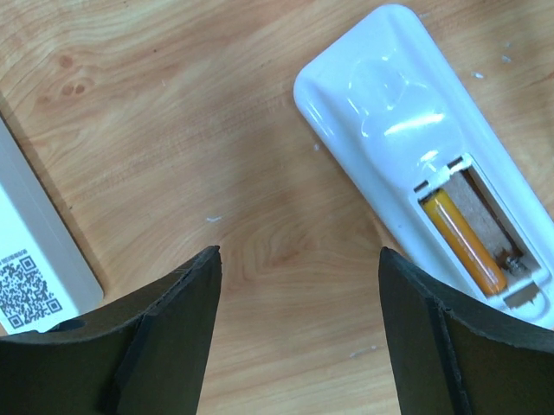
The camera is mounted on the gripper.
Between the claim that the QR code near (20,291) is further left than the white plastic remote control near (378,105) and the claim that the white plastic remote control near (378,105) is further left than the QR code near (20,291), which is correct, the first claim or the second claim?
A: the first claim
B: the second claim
A
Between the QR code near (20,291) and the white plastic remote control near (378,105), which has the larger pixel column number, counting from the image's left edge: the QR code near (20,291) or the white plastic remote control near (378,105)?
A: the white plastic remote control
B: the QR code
A
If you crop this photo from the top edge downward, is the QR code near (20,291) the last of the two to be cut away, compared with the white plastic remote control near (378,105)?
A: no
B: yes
B
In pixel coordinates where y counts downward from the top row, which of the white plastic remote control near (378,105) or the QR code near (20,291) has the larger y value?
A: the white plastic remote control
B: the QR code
B
